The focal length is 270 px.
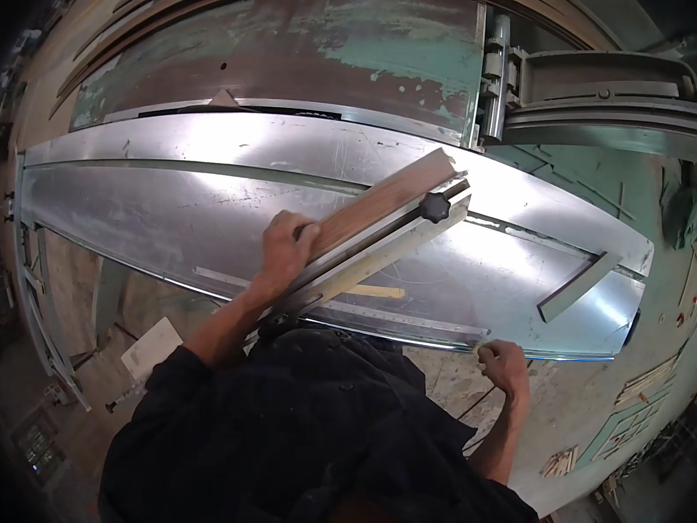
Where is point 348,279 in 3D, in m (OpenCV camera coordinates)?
(0.000, 0.034, 0.506)

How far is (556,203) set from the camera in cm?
43.5

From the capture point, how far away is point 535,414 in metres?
1.553

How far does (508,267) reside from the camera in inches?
18.76

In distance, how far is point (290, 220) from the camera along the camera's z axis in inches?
17.29

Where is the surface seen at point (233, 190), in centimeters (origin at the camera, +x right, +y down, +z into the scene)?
(-23.2, -14.0, 49.4)

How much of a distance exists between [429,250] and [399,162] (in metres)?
0.170

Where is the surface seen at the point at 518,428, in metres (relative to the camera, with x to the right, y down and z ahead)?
(0.296, 0.299, 0.337)

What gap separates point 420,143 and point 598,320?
64.9 cm

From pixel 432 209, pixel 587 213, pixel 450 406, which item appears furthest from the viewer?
pixel 450 406

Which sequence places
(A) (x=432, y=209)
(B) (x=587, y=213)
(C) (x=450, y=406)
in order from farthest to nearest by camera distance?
(C) (x=450, y=406), (B) (x=587, y=213), (A) (x=432, y=209)

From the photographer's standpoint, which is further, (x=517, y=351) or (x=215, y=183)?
(x=215, y=183)

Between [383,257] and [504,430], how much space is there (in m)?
0.397

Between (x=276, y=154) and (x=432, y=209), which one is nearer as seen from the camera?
(x=432, y=209)

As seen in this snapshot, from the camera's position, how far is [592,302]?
1.473 feet

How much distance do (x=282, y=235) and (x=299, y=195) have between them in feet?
0.330

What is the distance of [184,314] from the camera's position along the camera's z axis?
4.874 feet

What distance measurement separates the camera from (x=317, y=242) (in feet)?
1.569

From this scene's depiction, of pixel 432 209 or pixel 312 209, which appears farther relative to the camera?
pixel 312 209

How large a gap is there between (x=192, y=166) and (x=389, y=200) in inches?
16.88

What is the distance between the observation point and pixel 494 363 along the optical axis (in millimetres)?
414

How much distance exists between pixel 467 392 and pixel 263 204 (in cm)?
177.5

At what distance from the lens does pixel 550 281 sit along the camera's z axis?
47.6cm
